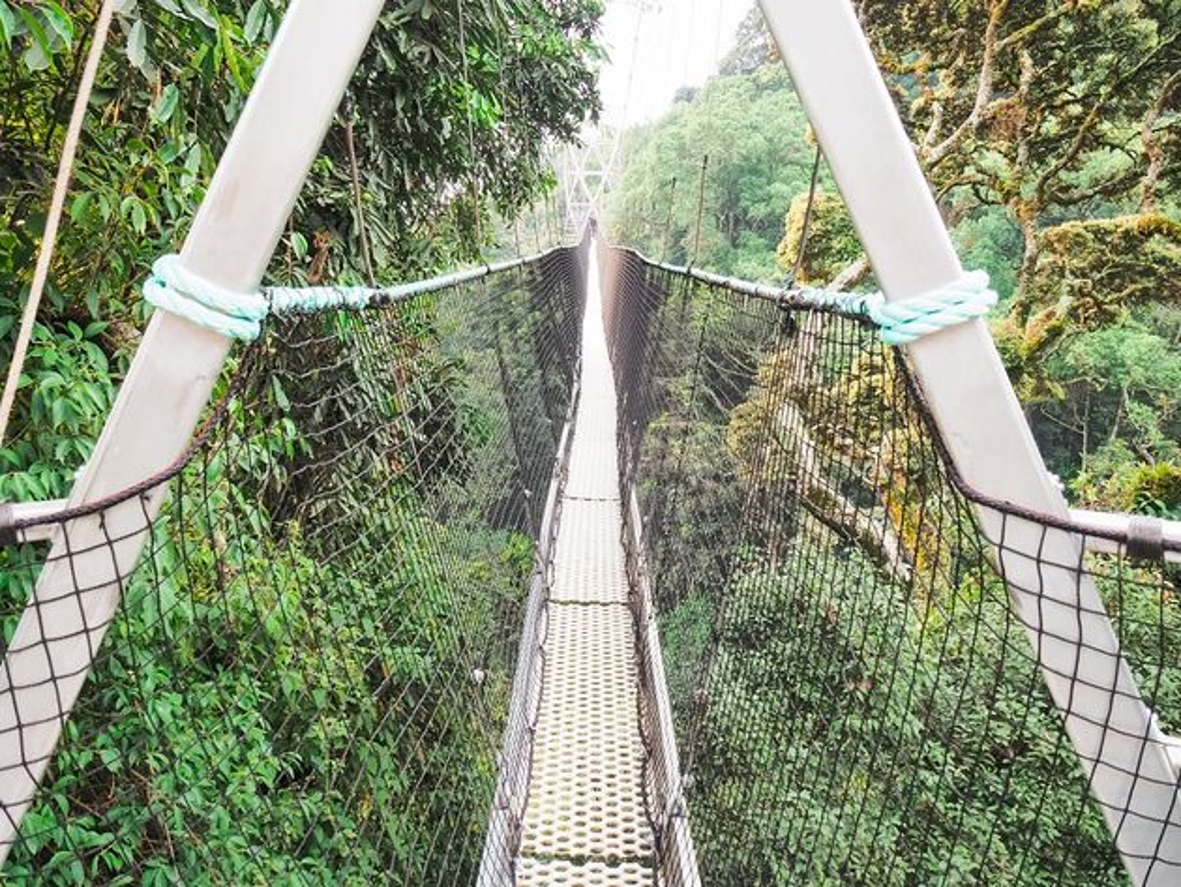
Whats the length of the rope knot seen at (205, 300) 0.20 m
